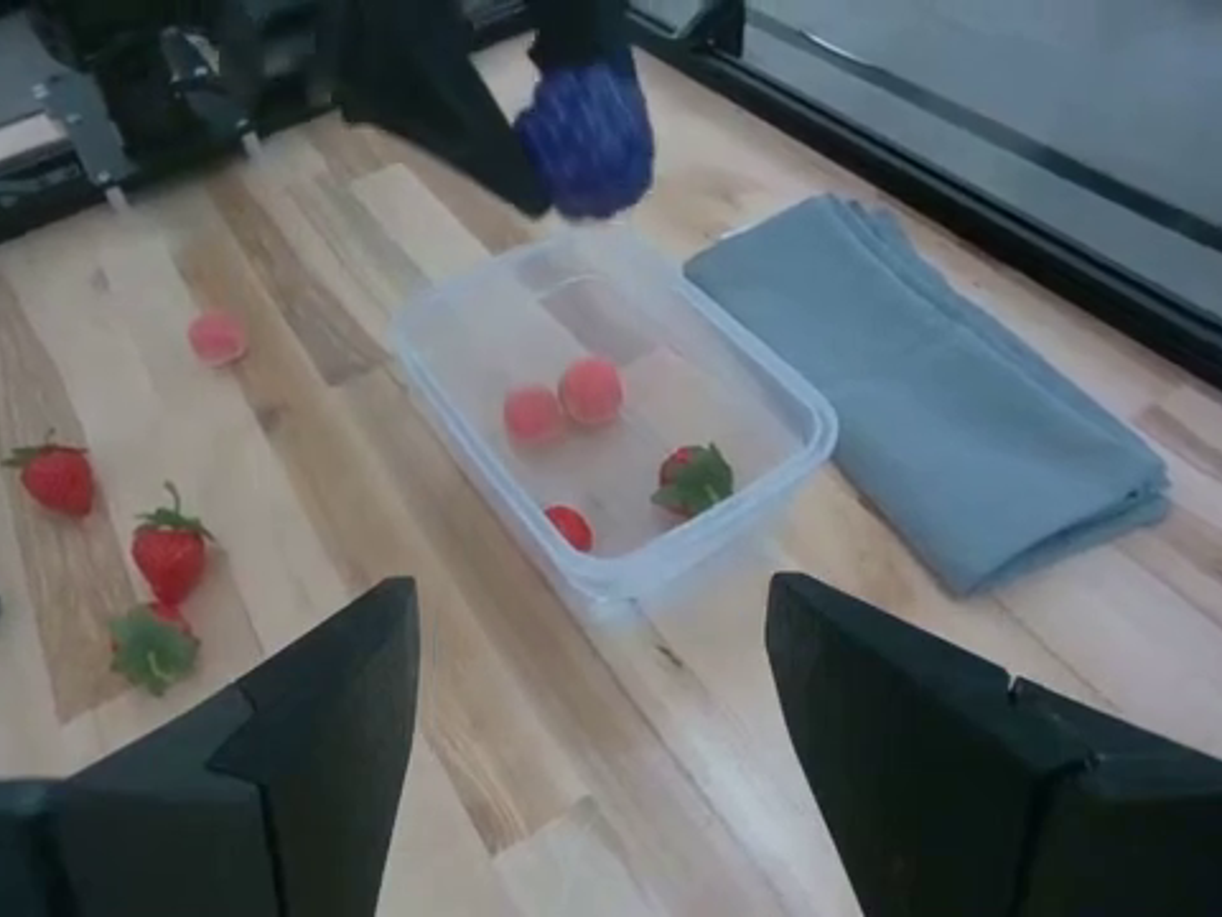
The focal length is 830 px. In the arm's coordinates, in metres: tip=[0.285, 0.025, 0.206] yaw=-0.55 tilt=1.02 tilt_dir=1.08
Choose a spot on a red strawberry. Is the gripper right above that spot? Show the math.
Red strawberry: pixel (166, 546)
Spot straight below the gripper: (613, 915)
Error right in the picture ≈ -0.192 m
Error up in the picture ≈ 0.149 m
Picture right, in the arm's axes = (cos(yaw), sin(yaw)) = (cos(-0.55), sin(-0.55)) = (0.853, -0.523)
Picture up, in the arm's axes = (-sin(yaw), cos(yaw)) = (0.523, 0.853)
Move = error right × picture right + error up × picture up = -0.192 × (0.853, -0.523) + 0.149 × (0.523, 0.853) = (-0.086, 0.228) m
Target = tip + move = (0.285, 0.025) + (-0.086, 0.228) = (0.199, 0.253) m
Length of the move = √((-0.086)² + 0.228²) = 0.244 m
Lined up (within 0.02 m)? 0.244 ≥ 0.02, so no
